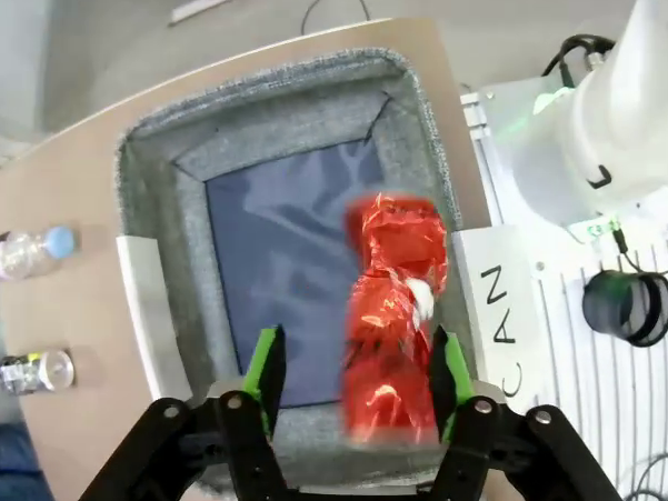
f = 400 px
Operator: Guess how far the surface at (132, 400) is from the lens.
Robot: Roughly 367 millimetres
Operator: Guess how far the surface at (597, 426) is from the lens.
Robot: Roughly 412 millimetres
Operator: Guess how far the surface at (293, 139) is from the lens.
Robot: Roughly 329 millimetres
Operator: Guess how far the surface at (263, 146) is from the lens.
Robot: Roughly 332 millimetres
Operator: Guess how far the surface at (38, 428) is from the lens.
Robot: Roughly 393 millimetres
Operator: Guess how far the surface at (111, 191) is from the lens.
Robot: Roughly 376 millimetres
